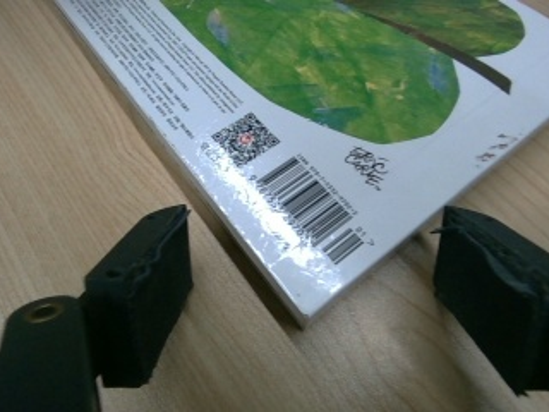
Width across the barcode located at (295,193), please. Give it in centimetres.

Just about 1.3 cm.

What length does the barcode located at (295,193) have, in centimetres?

Looks like 2.5 cm.

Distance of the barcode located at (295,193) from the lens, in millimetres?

Estimated at 104 mm.

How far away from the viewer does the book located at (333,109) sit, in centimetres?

Its depth is about 11.6 cm.

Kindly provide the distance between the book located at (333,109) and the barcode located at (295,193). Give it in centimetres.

It's about 3.2 cm.

